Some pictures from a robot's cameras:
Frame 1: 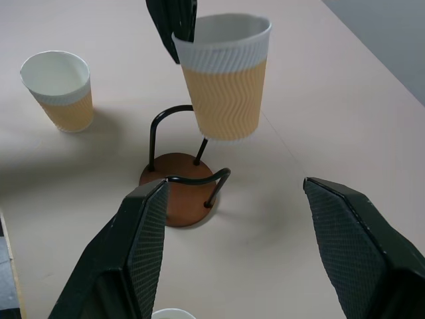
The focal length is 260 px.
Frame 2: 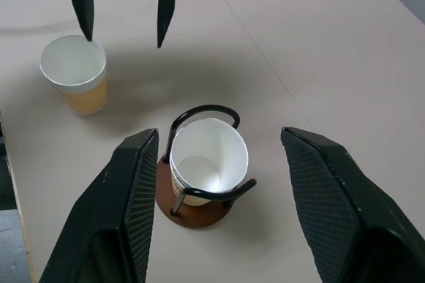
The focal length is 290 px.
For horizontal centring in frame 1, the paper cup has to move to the right.
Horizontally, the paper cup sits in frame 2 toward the left.
